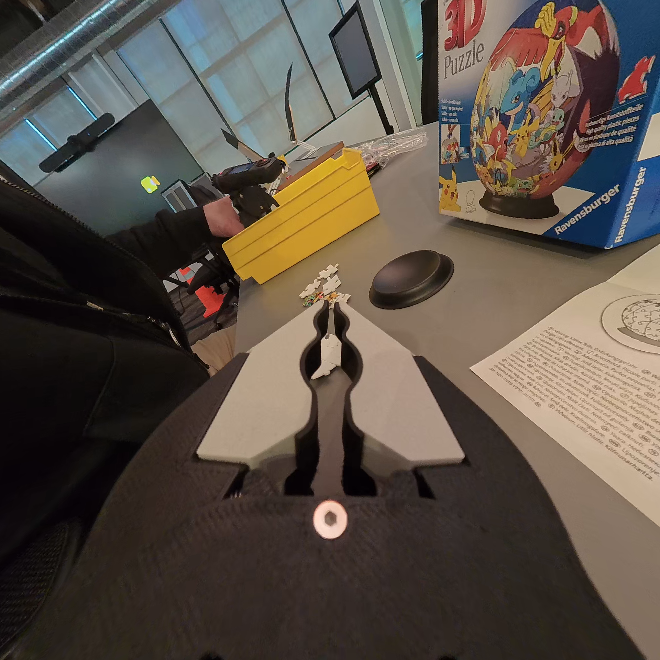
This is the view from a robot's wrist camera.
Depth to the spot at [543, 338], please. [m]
Roughly 0.174 m
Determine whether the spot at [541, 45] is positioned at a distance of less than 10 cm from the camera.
No
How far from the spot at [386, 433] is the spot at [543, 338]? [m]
Roughly 0.161 m
